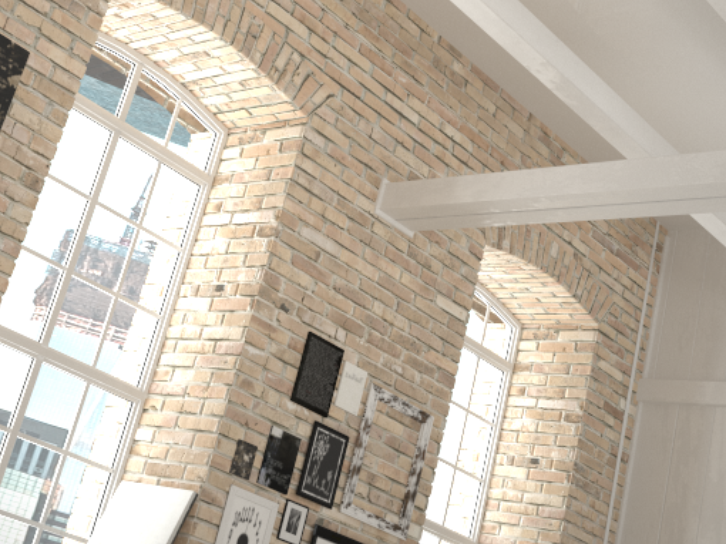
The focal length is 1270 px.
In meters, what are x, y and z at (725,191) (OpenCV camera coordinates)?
(1.71, -0.39, 6.12)

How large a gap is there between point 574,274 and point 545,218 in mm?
2105

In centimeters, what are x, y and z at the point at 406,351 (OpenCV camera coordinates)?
(25, 46, 759)

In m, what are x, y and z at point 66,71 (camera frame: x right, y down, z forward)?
(-1.39, -0.93, 5.82)

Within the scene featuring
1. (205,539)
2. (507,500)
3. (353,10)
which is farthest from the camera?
(507,500)

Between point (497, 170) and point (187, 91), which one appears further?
point (497, 170)

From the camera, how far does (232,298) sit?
6821mm

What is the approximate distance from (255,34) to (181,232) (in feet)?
4.09

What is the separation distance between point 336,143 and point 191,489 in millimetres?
2099

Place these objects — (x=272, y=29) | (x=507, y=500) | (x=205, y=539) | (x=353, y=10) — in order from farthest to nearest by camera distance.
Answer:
1. (x=507, y=500)
2. (x=353, y=10)
3. (x=272, y=29)
4. (x=205, y=539)

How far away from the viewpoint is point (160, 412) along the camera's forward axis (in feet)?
22.4

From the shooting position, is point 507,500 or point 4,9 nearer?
point 4,9

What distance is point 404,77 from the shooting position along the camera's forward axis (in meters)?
7.67

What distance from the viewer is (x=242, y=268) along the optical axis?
22.5 ft

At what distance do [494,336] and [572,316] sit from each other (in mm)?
595

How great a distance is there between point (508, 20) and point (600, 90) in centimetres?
87

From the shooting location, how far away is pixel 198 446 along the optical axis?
21.4 feet

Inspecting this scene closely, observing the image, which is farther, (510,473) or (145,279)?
(510,473)

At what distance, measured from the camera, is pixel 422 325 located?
304 inches

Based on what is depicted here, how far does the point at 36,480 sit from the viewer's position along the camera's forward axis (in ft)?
21.2

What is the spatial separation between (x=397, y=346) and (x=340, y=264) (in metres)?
0.68

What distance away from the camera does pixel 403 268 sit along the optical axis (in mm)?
7605

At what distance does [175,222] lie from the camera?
7.19 meters
